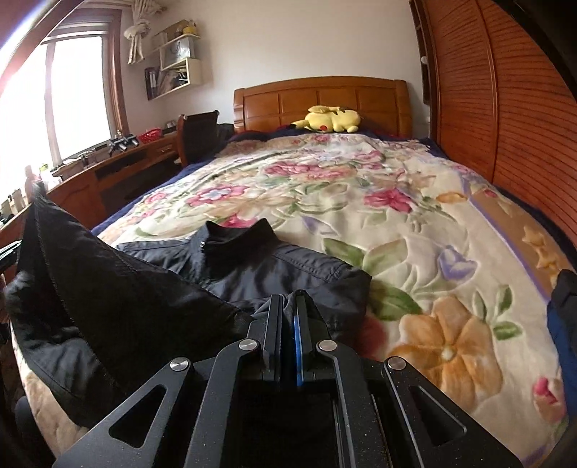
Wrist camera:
(1) is there a yellow plush toy here
Yes or no?
Solution: yes
(2) What's the depth to the desk?
Solution: Roughly 99 centimetres.
(3) How far is the wooden headboard at pixel [320, 100] away from the spot at pixel [318, 118]?
Solution: Just about 35 centimetres.
(4) What's farther from the viewpoint: the spot at pixel [192, 109] or the spot at pixel [120, 132]?
Solution: I think the spot at pixel [192, 109].
